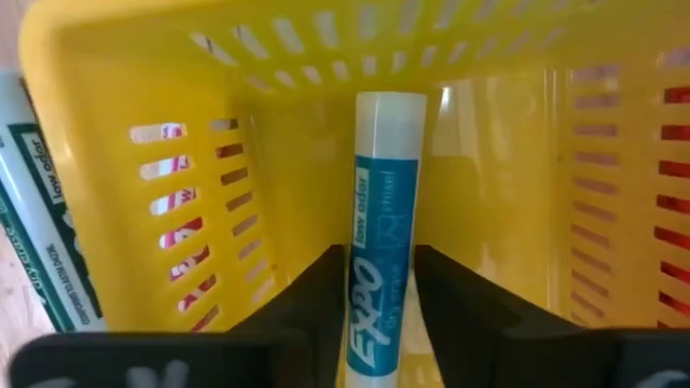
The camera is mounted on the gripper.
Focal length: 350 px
Q: What's the straight distance from the point at (454,92) over to the teal-labelled marker near (380,259), in centimeters? Return JSON.
A: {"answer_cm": 5.1}
Q: If you measured from the camera, would the point at (262,198) or the teal-labelled marker near (380,259) be closer? Return JSON.
A: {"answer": "teal-labelled marker near (380,259)"}
Q: Distance of the point at (445,89) from the lens, in centimeters? Return JSON.
A: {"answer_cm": 9.8}
Q: Check: the yellow basket near (270,119) nearer than 6 centimetres to camera? Return JSON.
A: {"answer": false}
